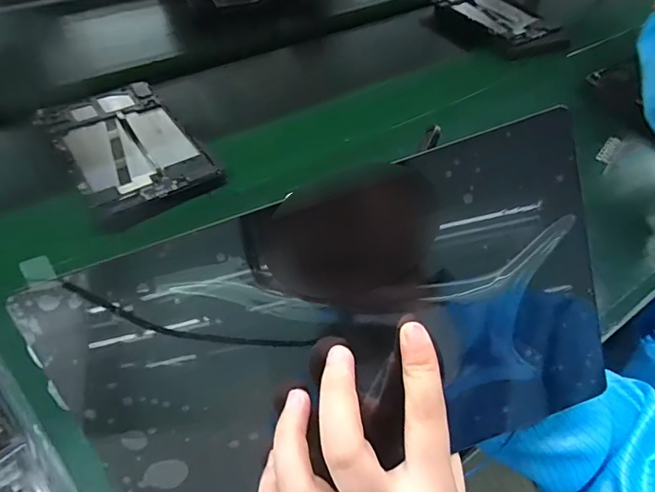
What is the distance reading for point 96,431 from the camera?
198 mm

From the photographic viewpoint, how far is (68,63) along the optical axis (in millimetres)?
1206

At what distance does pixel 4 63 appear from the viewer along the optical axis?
1.152 m

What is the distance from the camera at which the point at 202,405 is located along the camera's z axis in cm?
20.2

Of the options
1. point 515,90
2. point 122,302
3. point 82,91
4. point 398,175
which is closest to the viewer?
point 122,302

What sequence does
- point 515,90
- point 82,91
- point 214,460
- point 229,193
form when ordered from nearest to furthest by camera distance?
point 214,460 < point 229,193 < point 515,90 < point 82,91

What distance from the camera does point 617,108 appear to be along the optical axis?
71.1 centimetres

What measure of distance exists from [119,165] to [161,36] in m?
0.733

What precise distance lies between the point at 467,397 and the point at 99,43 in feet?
4.177

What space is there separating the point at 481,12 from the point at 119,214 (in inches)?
30.40

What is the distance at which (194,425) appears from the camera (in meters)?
0.205

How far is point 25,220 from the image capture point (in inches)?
40.73

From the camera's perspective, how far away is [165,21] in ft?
3.644

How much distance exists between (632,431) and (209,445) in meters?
0.261

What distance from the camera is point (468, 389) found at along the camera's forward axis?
0.251 metres

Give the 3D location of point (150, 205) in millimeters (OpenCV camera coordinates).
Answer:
(-203, -46, 523)

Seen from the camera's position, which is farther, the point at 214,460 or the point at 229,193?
the point at 229,193

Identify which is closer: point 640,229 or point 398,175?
point 398,175

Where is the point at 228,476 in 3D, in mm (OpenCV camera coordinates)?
(-47, 110, 212)

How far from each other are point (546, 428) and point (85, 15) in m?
1.289

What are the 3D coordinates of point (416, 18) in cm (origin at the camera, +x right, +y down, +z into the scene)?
(18.7, -47.7, 94.4)

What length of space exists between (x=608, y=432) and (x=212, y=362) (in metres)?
0.242

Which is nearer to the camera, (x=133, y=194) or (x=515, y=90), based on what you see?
(x=133, y=194)
